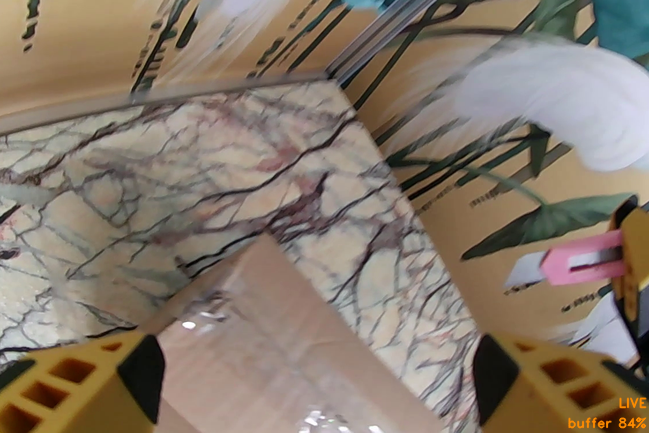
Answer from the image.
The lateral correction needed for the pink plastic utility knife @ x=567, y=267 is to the right.
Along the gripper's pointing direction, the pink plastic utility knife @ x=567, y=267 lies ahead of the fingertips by 6cm.
